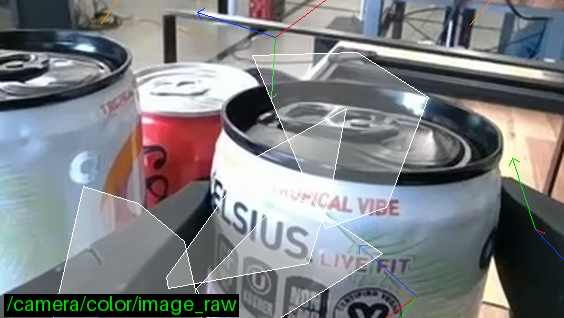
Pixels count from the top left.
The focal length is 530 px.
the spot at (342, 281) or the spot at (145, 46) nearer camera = spot at (342, 281)
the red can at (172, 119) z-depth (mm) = 188
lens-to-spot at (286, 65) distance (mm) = 3284
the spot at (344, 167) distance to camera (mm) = 80
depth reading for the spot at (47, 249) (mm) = 124
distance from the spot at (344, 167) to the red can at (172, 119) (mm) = 119
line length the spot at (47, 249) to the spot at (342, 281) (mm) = 75
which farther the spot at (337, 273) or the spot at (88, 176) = spot at (88, 176)
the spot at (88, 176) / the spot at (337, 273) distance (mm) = 68
